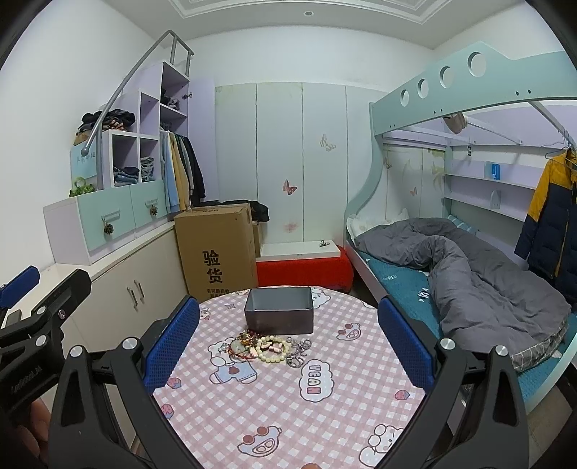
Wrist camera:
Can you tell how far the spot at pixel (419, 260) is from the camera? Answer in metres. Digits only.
1.23
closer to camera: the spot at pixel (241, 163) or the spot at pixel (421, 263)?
spot at pixel (421, 263)
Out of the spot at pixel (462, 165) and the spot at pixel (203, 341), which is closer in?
spot at pixel (203, 341)
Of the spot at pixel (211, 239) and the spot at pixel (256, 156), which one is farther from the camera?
spot at pixel (256, 156)
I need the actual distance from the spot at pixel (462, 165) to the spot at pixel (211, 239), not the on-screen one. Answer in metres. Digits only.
2.28
